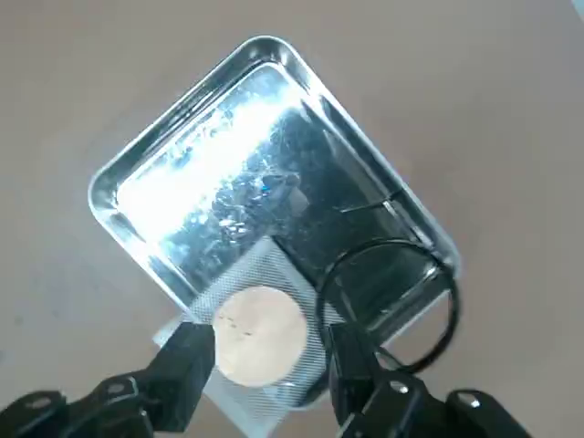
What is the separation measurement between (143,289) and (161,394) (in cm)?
22.9

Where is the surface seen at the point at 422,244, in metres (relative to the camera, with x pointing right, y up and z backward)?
(0.114, -0.019, -0.316)

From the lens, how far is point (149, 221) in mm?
299

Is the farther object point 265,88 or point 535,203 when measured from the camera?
point 535,203

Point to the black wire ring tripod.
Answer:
(388, 306)

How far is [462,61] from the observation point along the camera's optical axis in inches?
11.91

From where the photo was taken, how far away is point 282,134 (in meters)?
0.299

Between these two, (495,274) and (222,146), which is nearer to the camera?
(222,146)

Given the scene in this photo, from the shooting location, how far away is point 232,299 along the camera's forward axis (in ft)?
0.975

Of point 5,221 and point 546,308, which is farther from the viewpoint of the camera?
point 546,308

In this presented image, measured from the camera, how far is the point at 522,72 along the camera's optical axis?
30.7cm

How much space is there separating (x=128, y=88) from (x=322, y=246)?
8.24 inches

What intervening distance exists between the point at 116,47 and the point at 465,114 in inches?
11.79

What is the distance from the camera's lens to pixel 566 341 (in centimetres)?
33.8

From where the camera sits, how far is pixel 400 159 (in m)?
0.309

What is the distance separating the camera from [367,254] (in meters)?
0.314

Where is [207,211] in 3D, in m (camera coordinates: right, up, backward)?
(-0.074, 0.010, -0.301)

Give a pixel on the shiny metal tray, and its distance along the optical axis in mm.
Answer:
(119, 187), 294 mm

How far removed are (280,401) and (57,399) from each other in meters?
0.251
